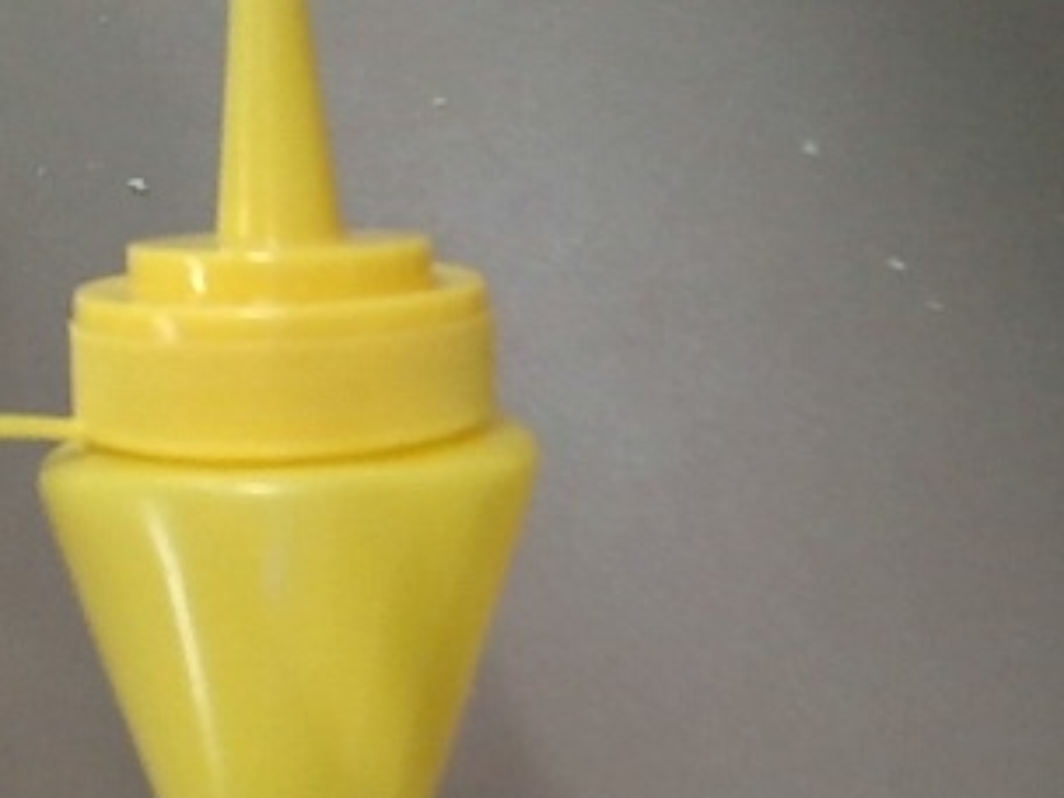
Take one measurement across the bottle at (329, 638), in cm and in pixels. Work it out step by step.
True span ≈ 3.6 cm
Endpoints: (74, 579), (470, 671)
Span in pixels = sqrt((470 - 74)^2 + (671 - 579)^2) = 407 px
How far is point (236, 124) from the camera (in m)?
0.120
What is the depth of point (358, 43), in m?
0.354
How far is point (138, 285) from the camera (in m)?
0.118
